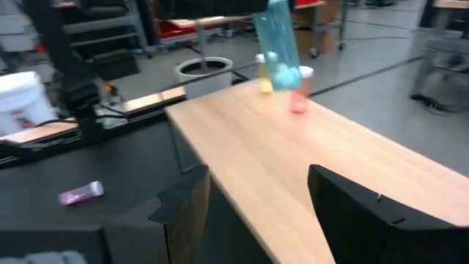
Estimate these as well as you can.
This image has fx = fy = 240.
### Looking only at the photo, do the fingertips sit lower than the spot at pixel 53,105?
Yes

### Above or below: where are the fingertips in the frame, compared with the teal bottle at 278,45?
Below

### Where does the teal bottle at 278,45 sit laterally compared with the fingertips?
Right 18 mm

